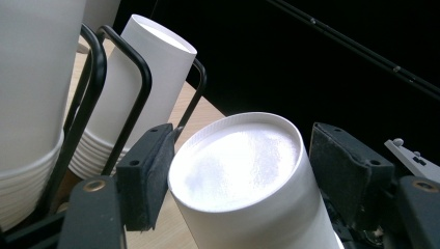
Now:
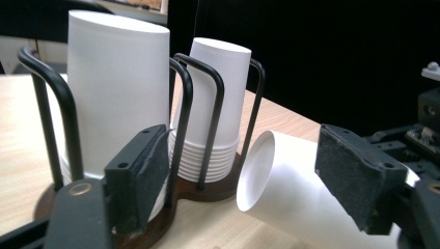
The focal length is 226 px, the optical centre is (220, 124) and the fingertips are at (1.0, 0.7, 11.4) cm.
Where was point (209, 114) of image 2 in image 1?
[127, 110]
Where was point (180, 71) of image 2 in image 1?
[94, 49]
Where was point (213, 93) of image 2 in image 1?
[137, 89]
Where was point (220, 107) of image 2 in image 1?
[142, 105]
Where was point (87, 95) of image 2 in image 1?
out of view
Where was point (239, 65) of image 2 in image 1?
[177, 65]
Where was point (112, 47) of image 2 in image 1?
out of view
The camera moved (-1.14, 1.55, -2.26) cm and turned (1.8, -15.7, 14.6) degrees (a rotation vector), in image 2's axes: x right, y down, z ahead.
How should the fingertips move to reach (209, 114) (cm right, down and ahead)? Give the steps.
Match in image 1: (127, 110)
Lens distortion: small
Without the rotation = (127, 110) rotated by (-1.8, 15.7, -14.6) degrees = (193, 132)
Disparity in y = 132 - 114 = 18 px
Pixels from centre = 132 - 124 = 8 px
Depth = (focal length × move down - pixels from centre × move ahead) / disparity = (226 × 1.55 - 8 × (-2.26)) / 18 = (350.3 - (-18.08)) / 18 = 368.38 / 18 = 20.5 cm
Right of the camera = (x - centre x) × depth / focal length = (209 - 220) × 20.5 / 226 = -1.0 cm
Down from the camera = (y - centre y) × depth / focal length = (114 - 124) × 20.5 / 226 = -0.9 cm
Offset = (right, down, depth) - fingertips = (-1.0, -0.9, 20.5) - (1.0, 0.7, 11.4) = (-2.0, -1.6, 9.1) cm
Between the fingers? no
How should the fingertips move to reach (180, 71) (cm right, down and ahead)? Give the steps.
Match in image 1: (94, 49)
Lens distortion: small
Without the rotation = (94, 49) rotated by (-1.8, 15.7, -14.6) degrees = (154, 87)
Disparity in x = 154 - 180 = -26 px
Pixels from centre = 154 - 220 = -66 px
Depth = (focal length × move right - pixels from centre × move ahead) / disparity = (226 × (-1.14) - (-66) × (-2.26)) / (-26) = (-257.64 - 149.16) / (-26) = -406.8 / (-26) = 15.6 cm
Right of the camera = (x - centre x) × depth / focal length = (180 - 220) × 15.6 / 226 = -2.8 cm
Down from the camera = (y - centre y) × depth / focal length = (71 - 124) × 15.6 / 226 = -3.7 cm
Offset = (right, down, depth) - fingertips = (-2.8, -3.7, 15.6) - (1.0, 0.7, 11.4) = (-3.8, -4.4, 4.2) cm
Between the fingers? no
